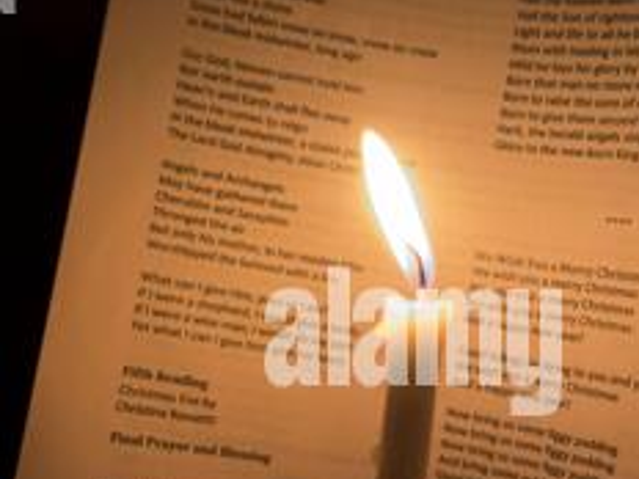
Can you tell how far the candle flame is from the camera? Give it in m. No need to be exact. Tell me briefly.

Close to 0.25 meters.

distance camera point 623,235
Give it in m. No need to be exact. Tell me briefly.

Depth: 0.33 meters.

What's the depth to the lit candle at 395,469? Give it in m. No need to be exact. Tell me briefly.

About 0.23 meters.

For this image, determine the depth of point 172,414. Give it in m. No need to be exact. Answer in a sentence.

It's roughly 0.34 meters from the lens.

